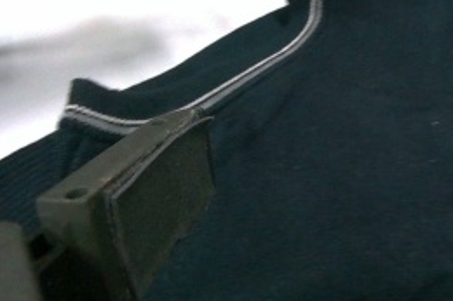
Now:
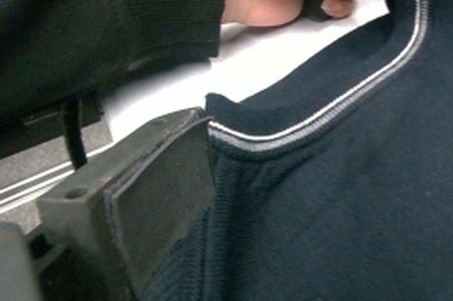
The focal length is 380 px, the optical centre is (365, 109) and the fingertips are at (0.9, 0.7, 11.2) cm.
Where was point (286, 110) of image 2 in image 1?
[166, 96]
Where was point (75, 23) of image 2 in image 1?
out of view
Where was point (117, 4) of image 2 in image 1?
out of view
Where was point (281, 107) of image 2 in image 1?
[160, 93]
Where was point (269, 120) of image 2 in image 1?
[145, 106]
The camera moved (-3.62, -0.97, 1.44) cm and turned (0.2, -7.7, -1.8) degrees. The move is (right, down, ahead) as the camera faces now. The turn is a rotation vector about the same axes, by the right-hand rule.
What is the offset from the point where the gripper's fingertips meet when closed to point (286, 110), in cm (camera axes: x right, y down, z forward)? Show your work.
Same point in image 1: (166, 96)
Lens distortion: small
With the camera's turn undone = (166, 96) rotated by (-0.2, 7.7, 1.8) degrees = (228, 93)
Parallax in x = 228 - 286 = -58 px
Pixels from centre = 228 - 365 = -137 px
Depth = (focal length * move right - pixels from centre * move ahead) / parallax = (380 * (-3.62) - (-137) * 1.44) / (-58) = (-1375.6 - (-197.28)) / (-58) = -1178.32 / (-58) = 20.3 cm
Right of the camera = (x - centre x) * depth / focal length = (286 - 365) * 20.3 / 380 = -4.2 cm
Down from the camera = (y - centre y) * depth / focal length = (110 - 109) * 20.3 / 380 = 0.1 cm
Offset = (right, down, depth) - fingertips = (-4.2, 0.1, 20.3) - (0.9, 0.7, 11.2) = (-5.1, -0.6, 9.1) cm
Would closing now pinch that exact spot? no
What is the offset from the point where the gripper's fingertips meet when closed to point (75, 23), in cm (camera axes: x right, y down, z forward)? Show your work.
Same point in image 1: out of view, so can't triangulate
Depth by eye: about 18.5 cm
Right of the camera: about -14.3 cm
Down from the camera: about -4.2 cm
Offset = (right, down, depth) - fingertips = (-14.3, -4.2, 18.5) - (0.9, 0.7, 11.2) = (-15.2, -4.9, 7.3) cm
Would closing now pinch that exact spot? no
